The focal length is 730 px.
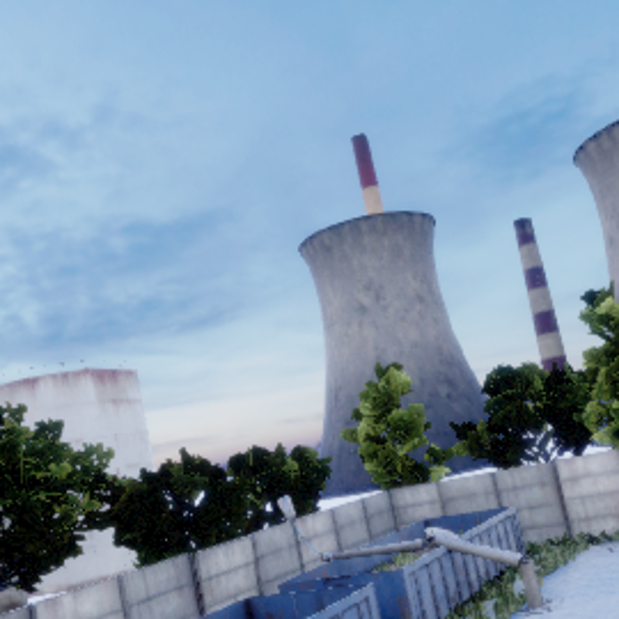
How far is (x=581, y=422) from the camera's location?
119 feet

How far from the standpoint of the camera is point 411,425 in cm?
3799

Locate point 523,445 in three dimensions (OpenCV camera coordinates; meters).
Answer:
(11.43, 7.39, 37.54)

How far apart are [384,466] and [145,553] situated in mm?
14709

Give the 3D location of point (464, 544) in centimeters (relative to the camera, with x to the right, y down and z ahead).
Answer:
(505, 769, 2267)

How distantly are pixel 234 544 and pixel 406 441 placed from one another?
1457 centimetres

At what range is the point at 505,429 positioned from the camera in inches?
1420

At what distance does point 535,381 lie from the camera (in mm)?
38433

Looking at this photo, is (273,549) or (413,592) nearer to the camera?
(413,592)

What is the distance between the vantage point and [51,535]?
841 inches

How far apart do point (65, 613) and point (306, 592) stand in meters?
6.41

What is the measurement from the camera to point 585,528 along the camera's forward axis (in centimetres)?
3093

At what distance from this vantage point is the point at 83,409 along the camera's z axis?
200 feet

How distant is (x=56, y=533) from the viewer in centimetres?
2288

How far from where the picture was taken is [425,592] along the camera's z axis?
21073 mm

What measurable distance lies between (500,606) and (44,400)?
156ft

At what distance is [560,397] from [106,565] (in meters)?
39.7

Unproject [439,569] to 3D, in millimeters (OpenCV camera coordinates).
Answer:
(4162, 8380, 22279)

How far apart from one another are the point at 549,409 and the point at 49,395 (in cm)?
4074
